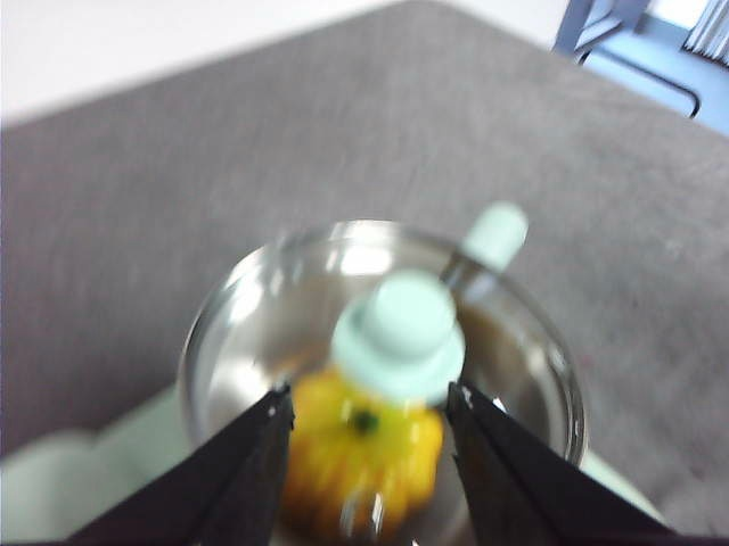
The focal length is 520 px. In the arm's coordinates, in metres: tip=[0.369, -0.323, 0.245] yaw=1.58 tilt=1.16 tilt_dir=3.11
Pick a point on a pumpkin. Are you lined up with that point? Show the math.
Pumpkin: pixel (343, 456)
Going straight down, the gripper lands at: (351, 540)
Offset right in the picture ~ -0.005 m
Offset up in the picture ~ 0.027 m
Picture right, in the arm's axes = (cos(yaw), sin(yaw)) = (cos(1.58), sin(1.58)) = (-0.009, 1.000)
Picture up, in the arm's axes = (-sin(yaw), cos(yaw)) = (-1.000, -0.009)
Move = offset right * picture right + offset up * picture up = -0.005 * (-0.009, 1.000) + 0.027 * (-1.000, -0.009) = (-0.027, -0.005) m
New position = tip + move = (0.369, -0.323) + (-0.027, -0.005) = (0.342, -0.328) m
Distance to move = sqrt((-0.027)**2 + (-0.005)**2) = 0.027 m
Lined up (within 0.02 m)? 0.027 >= 0.02, so no
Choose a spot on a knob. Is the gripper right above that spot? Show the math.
Knob: pixel (399, 334)
Going straight down, the gripper lands at: (351, 540)
Offset right in the picture ~ 0.009 m
Offset up in the picture ~ 0.040 m
Picture right, in the arm's axes = (cos(yaw), sin(yaw)) = (cos(1.58), sin(1.58)) = (-0.009, 1.000)
Picture up, in the arm's axes = (-sin(yaw), cos(yaw)) = (-1.000, -0.009)
Move = offset right * picture right + offset up * picture up = 0.009 * (-0.009, 1.000) + 0.040 * (-1.000, -0.009) = (-0.040, 0.009) m
New position = tip + move = (0.369, -0.323) + (-0.040, 0.009) = (0.329, -0.314) m
Distance to move = sqrt((-0.040)**2 + 0.009**2) = 0.041 m
Lined up (within 0.02 m)? 0.041 >= 0.02, so no
